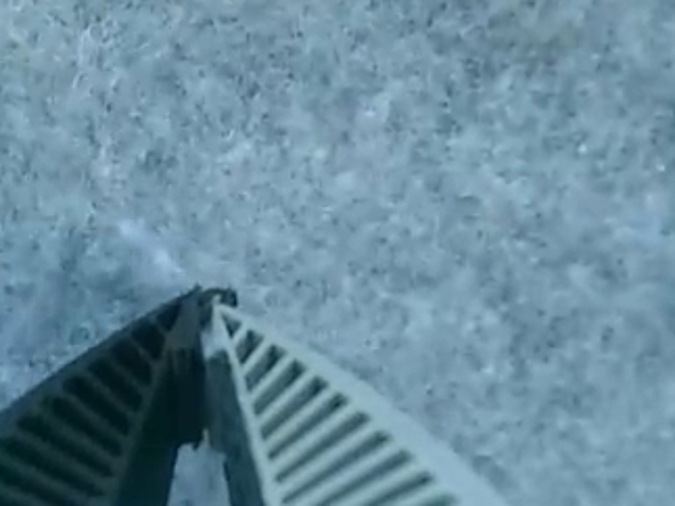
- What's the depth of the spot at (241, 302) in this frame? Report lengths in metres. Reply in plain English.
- The z-distance from the camera to the spot at (241, 302) is 0.136 m.
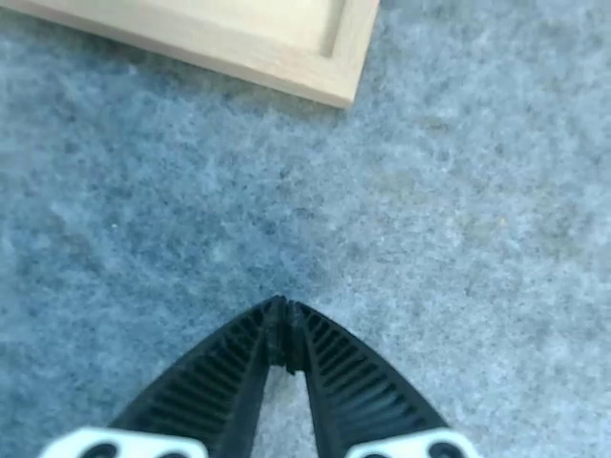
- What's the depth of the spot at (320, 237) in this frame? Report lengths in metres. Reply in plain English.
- The z-distance from the camera to the spot at (320, 237) is 0.128 m.
